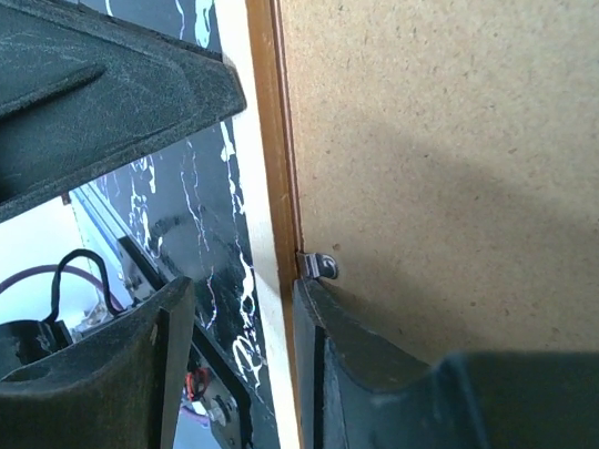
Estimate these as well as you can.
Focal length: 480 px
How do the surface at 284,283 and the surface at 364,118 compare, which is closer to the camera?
the surface at 364,118
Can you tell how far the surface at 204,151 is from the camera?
20.8 cm
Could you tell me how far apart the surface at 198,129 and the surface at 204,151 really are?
8.5 cm
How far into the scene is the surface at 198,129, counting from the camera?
12.4 cm
